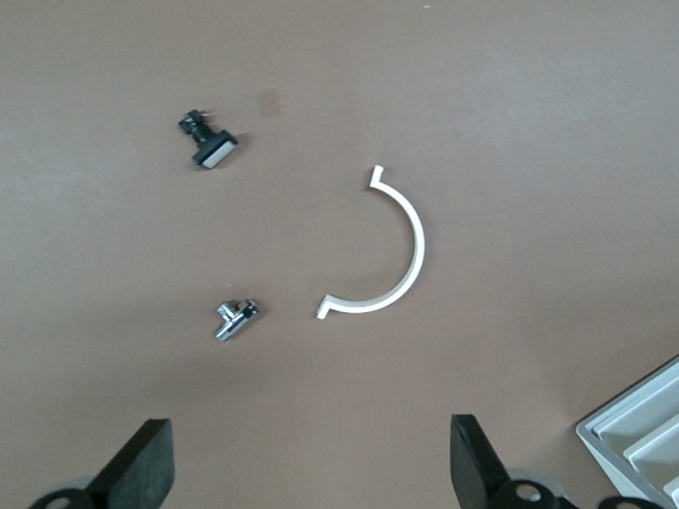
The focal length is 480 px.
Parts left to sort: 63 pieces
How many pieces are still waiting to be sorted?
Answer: There are 63 pieces left to sort.
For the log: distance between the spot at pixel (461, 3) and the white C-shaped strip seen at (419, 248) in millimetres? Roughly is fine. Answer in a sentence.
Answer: Taking depth into account, the spot at pixel (461, 3) and the white C-shaped strip seen at (419, 248) are 292 mm apart.
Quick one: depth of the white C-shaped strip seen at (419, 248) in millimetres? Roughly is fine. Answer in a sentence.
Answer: The picture puts the white C-shaped strip seen at (419, 248) at a depth of 564 mm.
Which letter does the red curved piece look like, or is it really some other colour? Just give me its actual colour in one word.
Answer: White
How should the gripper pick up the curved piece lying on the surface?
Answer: Grip it gently across its narrow width near the middle of the curve so it doesn't bend or tip.
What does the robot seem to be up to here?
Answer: It may be about to pick up the small loose parts, perhaps to put them in the tray at the corner, though no part is being held yet.
